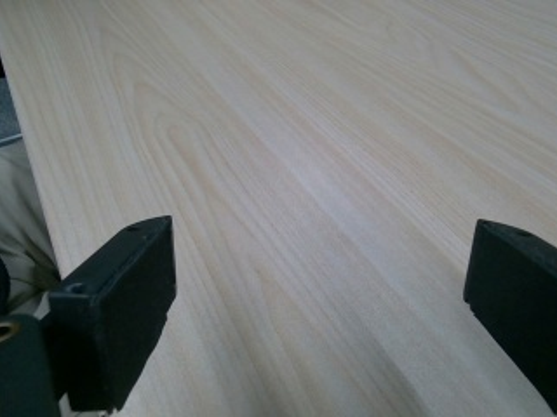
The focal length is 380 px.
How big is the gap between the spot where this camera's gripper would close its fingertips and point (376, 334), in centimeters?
4.8

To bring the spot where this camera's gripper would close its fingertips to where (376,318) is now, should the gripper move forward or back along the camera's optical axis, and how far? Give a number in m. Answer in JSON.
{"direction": "forward", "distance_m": 0.024}

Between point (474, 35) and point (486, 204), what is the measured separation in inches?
6.11

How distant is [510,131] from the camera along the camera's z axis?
0.643ft

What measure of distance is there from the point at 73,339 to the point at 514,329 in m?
0.086

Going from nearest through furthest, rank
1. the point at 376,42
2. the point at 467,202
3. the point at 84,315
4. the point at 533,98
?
the point at 84,315, the point at 467,202, the point at 533,98, the point at 376,42

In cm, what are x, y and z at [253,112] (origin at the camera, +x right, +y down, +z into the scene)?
(-1.4, -5.4, 21.1)

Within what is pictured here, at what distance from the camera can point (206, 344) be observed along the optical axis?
0.433 ft

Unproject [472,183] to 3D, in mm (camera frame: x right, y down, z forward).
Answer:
(90, -12, 174)

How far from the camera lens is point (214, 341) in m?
0.133

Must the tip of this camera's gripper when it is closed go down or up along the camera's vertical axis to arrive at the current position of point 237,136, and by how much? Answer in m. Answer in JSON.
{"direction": "up", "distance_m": 0.046}

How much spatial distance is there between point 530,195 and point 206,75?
188mm

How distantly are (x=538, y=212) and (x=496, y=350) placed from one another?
0.231ft

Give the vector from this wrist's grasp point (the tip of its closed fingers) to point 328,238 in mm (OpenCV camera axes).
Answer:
(11, 4, 45)

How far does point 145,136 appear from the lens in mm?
200

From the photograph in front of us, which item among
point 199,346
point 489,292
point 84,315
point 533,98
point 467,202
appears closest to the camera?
point 84,315

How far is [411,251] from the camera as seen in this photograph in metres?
0.153

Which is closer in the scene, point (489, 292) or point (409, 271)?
point (489, 292)

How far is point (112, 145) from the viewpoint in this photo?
19.6 cm

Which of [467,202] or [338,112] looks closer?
[467,202]

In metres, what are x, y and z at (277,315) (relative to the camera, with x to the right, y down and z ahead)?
(0.000, 0.039, 0.138)

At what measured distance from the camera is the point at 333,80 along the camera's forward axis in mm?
228

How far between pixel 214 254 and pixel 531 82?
211 millimetres

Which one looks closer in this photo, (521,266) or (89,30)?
(521,266)

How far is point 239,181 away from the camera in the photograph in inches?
7.06

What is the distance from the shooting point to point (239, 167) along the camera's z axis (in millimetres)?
185

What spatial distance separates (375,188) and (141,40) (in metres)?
0.198
